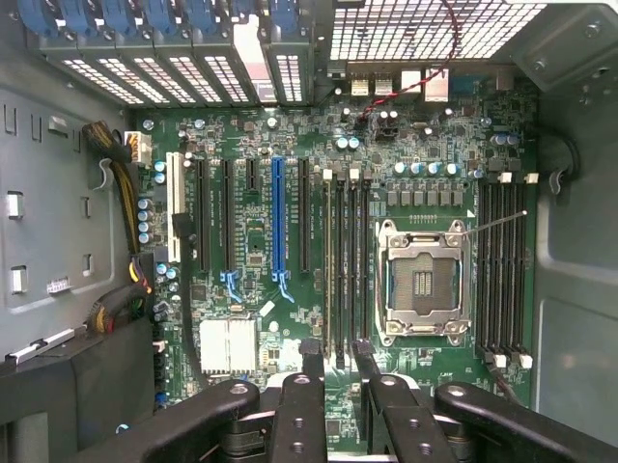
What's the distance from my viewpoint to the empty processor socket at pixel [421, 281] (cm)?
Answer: 30.6 cm
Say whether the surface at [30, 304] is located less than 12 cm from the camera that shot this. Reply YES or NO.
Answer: NO
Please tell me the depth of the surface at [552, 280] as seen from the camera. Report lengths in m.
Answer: 0.288 m
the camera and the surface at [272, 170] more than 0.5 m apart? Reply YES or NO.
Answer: NO
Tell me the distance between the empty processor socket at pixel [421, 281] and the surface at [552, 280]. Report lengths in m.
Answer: 0.097 m
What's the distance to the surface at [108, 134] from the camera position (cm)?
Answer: 24.2 cm
